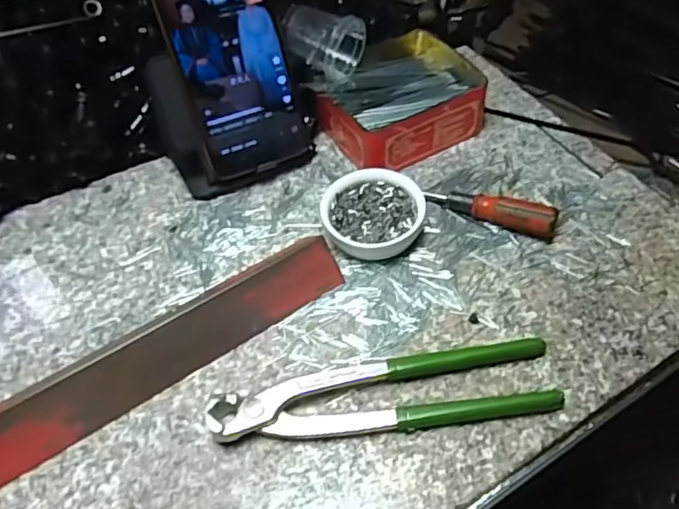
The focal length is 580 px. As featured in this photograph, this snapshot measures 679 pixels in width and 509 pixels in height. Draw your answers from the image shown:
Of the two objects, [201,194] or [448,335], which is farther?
[201,194]

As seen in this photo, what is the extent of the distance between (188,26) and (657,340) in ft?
1.22

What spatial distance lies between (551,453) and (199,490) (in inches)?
7.78

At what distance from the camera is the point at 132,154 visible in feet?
1.61

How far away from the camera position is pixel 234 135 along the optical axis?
1.450ft

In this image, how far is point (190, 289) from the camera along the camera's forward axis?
0.41 meters

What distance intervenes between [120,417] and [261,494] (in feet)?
0.33

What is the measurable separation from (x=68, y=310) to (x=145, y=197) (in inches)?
4.24

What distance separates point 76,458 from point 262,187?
227mm

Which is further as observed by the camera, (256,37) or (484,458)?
(256,37)

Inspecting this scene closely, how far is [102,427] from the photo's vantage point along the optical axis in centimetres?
35.4

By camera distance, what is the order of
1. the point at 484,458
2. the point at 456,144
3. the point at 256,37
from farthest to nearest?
the point at 456,144, the point at 256,37, the point at 484,458

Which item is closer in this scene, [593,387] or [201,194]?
[593,387]

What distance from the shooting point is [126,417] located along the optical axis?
35.8 centimetres

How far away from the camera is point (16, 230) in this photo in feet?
1.51

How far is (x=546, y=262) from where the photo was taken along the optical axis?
15.90 inches

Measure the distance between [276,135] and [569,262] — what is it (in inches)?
9.38

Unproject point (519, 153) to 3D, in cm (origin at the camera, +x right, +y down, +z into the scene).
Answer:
(15.3, -8.5, 47.8)

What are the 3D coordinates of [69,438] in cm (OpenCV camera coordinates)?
(-14.8, 10.2, 34.7)

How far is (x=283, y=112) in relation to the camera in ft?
1.48

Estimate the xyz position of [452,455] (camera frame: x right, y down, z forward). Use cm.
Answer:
(6.5, 11.3, 32.4)

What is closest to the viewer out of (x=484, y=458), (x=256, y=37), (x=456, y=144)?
(x=484, y=458)

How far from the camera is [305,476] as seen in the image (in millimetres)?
325
